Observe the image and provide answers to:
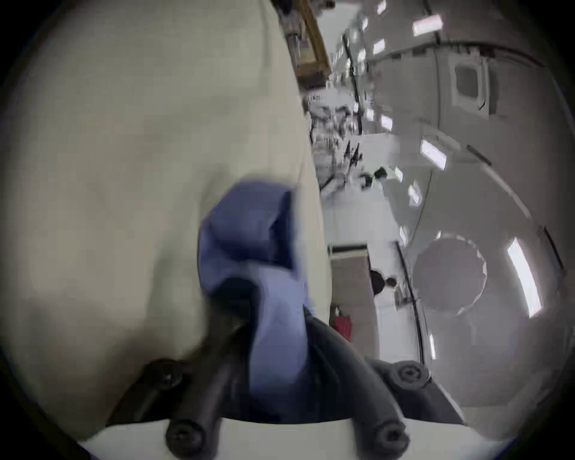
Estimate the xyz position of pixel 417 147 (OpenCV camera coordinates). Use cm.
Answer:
(469.1, -300.4, 447.8)

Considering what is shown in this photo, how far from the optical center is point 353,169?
2.248 meters

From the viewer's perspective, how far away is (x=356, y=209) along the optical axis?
3363 mm

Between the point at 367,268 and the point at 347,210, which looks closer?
the point at 367,268

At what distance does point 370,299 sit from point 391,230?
2273 millimetres

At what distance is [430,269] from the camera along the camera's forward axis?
133.0cm

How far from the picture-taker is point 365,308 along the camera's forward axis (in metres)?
1.094

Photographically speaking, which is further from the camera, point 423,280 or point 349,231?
point 349,231

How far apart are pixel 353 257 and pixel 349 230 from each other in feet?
5.745

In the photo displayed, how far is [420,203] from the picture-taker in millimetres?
6072

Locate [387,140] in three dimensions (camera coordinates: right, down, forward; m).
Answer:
(3.458, -3.104, 4.695)

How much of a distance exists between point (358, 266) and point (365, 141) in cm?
526.9

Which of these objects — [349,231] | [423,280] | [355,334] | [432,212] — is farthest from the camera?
[432,212]

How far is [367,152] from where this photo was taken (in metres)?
5.109

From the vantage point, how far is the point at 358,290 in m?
1.216

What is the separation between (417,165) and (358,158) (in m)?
4.985

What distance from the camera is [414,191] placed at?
6429mm

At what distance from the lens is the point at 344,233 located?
3.116m

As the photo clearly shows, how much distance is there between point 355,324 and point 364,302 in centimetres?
18.4

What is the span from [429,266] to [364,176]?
1.608 meters

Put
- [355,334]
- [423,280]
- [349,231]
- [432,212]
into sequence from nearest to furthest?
[355,334] → [423,280] → [349,231] → [432,212]

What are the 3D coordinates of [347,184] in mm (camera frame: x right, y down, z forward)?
(929, -718, 2486)

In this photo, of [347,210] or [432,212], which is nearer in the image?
[347,210]
